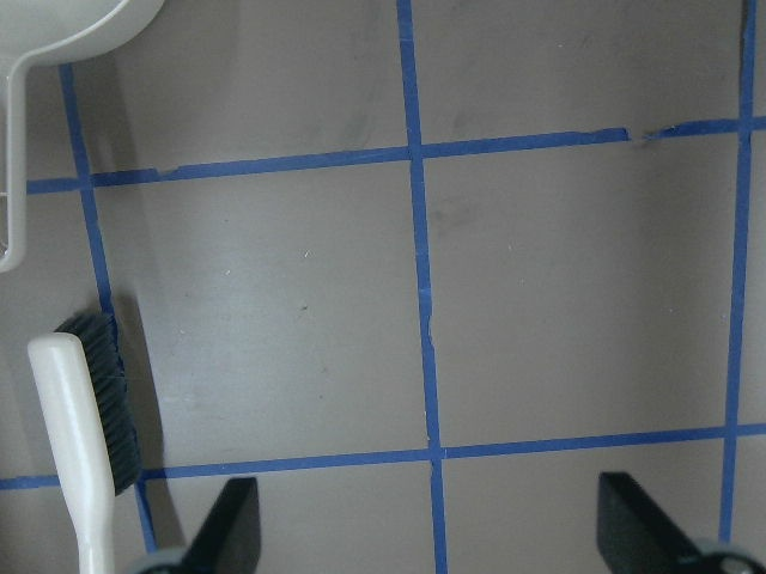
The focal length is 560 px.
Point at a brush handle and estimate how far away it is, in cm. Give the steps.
Location: (56, 358)
Endpoints: (54, 459), (105, 447)
Size in pixels = √((105 - 54)² + (459 - 447)²) = 52 px
Physical size ≈ 3.5 cm
Distance from the camera = focal length × physical size / size in pixels = 560 × 3.5 / 52 = 37.7 cm
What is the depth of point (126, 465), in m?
0.433
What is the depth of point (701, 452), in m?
0.454
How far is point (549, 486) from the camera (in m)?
0.460
